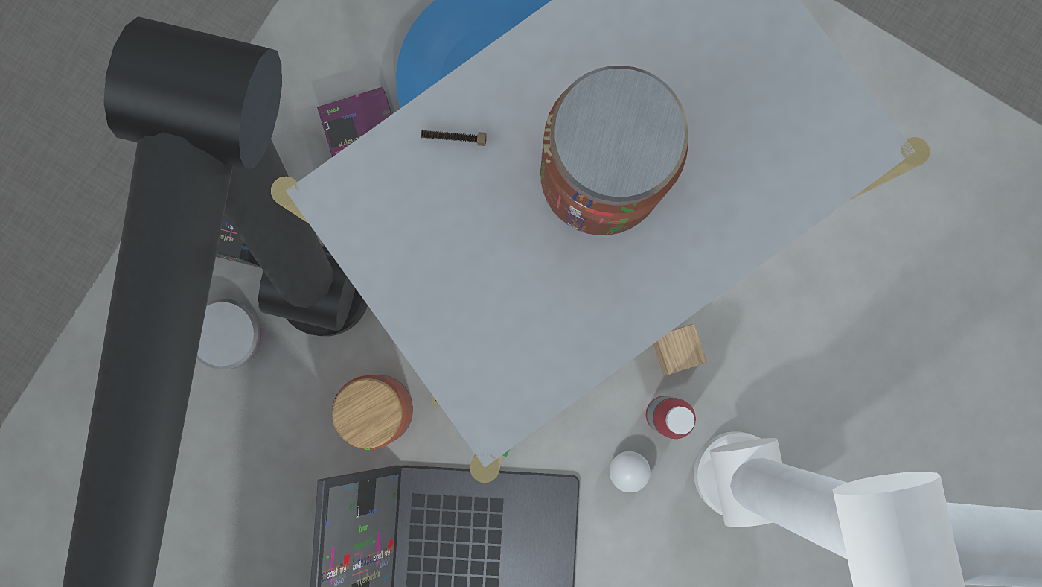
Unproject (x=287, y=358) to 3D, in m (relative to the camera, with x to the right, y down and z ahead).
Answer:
(-0.288, 0.080, 1.312)

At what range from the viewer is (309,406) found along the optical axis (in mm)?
1308

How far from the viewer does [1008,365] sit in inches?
51.60

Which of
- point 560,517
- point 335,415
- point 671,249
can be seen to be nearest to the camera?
point 671,249

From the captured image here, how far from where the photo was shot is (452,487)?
50.77 inches

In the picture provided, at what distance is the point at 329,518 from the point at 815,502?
50.1 cm

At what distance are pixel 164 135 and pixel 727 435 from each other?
2.629 ft

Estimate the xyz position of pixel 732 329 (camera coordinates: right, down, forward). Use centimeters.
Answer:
(26.2, 4.5, 131.4)

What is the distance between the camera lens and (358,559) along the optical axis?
1184 mm

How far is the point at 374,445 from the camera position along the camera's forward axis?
1200 millimetres

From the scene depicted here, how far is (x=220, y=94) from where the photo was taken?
0.676 m

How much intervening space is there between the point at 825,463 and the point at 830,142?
2.551 feet

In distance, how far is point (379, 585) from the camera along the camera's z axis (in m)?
1.240

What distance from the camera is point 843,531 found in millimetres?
790

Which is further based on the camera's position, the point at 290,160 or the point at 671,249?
the point at 290,160

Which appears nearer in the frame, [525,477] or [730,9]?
[730,9]

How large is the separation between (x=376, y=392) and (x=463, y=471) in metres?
0.164
